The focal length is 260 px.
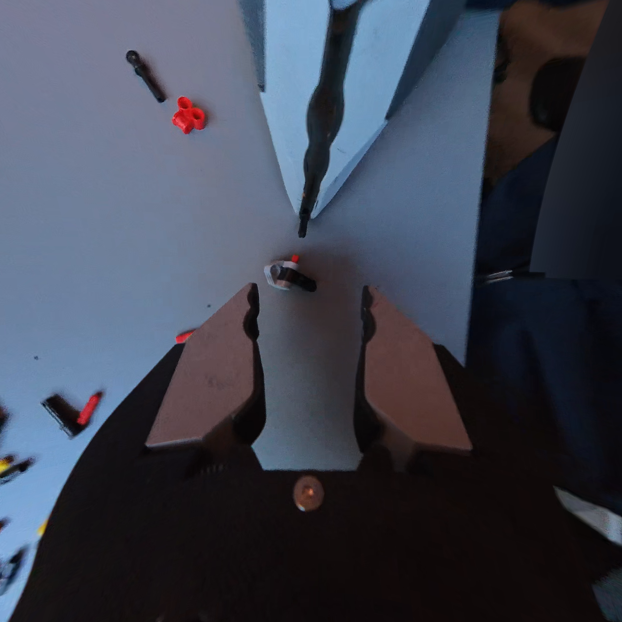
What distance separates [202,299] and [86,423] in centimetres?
8.8

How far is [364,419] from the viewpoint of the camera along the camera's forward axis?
7.2 centimetres

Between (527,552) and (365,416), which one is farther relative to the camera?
(365,416)

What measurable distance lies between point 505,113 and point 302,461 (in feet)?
5.30

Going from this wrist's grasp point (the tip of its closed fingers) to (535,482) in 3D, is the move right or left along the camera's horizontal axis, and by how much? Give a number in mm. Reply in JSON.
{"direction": "right", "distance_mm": 48}

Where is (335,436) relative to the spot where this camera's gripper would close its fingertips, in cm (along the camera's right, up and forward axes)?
(1.7, -10.1, 2.6)

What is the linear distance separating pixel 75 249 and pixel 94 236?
0.01 metres

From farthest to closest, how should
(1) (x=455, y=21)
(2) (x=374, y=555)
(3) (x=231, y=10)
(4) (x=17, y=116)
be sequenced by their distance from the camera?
(3) (x=231, y=10), (4) (x=17, y=116), (1) (x=455, y=21), (2) (x=374, y=555)

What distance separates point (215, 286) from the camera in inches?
6.22

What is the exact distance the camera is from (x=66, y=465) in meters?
0.14

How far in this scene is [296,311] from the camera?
0.562ft

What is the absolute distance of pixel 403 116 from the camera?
0.19 metres

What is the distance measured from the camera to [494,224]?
240mm

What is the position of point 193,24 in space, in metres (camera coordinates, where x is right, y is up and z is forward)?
(-0.069, 0.169, 0.154)

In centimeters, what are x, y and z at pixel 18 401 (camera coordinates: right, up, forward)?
(-14.8, -4.6, 13.2)

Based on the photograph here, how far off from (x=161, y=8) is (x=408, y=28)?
0.14 metres

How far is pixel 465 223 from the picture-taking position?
20.8 cm

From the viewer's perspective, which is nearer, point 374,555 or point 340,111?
point 374,555

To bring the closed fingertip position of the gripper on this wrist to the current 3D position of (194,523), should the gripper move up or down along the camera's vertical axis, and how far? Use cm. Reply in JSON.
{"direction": "down", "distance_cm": 5.2}

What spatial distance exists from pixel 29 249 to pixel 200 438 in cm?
15.0

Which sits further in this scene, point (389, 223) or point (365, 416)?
point (389, 223)

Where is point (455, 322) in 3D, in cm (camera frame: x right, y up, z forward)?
(11.4, -0.9, 20.5)

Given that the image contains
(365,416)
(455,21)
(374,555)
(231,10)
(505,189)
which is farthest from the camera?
(505,189)

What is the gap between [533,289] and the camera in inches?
8.11

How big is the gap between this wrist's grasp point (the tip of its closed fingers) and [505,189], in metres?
0.23

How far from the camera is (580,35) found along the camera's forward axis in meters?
1.25
